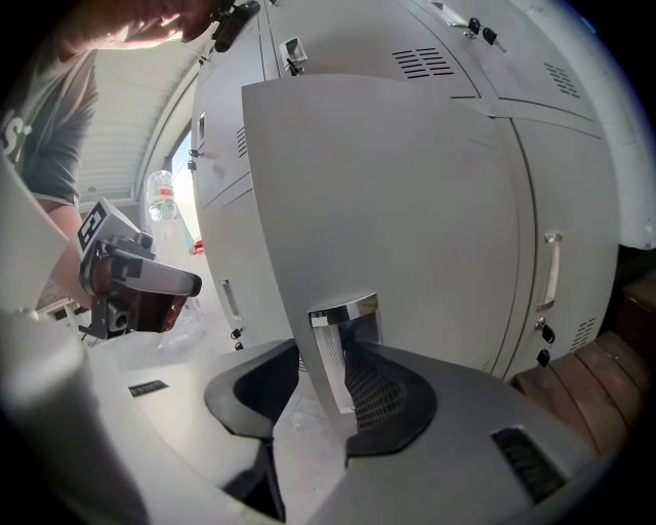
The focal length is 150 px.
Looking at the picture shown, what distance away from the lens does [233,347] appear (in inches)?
24.29

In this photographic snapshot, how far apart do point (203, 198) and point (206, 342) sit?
29.59 inches

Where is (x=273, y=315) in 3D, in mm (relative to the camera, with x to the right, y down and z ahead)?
(-105, 100, 290)

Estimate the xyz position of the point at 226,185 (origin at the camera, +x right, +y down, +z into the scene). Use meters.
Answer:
(-0.198, -0.158, 0.256)

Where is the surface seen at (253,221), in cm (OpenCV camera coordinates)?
(-12.4, -7.4, 24.7)

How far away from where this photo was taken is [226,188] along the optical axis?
10.16 inches

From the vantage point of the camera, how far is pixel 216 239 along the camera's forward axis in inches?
12.04

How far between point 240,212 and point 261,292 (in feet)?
0.511

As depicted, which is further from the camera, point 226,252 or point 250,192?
point 226,252

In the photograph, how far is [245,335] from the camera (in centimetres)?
35.7

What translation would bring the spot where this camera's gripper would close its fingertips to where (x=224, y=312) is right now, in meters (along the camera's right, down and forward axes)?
(-0.267, 0.076, 0.261)

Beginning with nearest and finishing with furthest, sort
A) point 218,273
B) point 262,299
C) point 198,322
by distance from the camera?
point 262,299
point 218,273
point 198,322

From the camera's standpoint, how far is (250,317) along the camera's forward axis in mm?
324

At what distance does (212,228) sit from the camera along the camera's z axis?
0.998ft

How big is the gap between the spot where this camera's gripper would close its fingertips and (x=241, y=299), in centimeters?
28.4

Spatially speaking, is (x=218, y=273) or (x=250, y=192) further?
(x=218, y=273)

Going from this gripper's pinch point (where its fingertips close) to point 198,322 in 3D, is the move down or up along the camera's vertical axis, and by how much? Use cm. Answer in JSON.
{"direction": "down", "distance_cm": 28.0}

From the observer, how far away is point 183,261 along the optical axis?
1.015 metres

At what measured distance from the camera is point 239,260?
0.947 ft

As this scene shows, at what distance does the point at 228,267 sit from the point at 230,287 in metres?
0.052

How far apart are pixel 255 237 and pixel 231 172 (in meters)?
0.142

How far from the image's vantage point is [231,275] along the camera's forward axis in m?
0.314

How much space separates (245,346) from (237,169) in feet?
1.361

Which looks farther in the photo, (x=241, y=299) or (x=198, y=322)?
(x=198, y=322)

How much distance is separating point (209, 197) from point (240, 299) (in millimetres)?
246

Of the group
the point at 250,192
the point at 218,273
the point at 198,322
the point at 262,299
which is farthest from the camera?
the point at 198,322
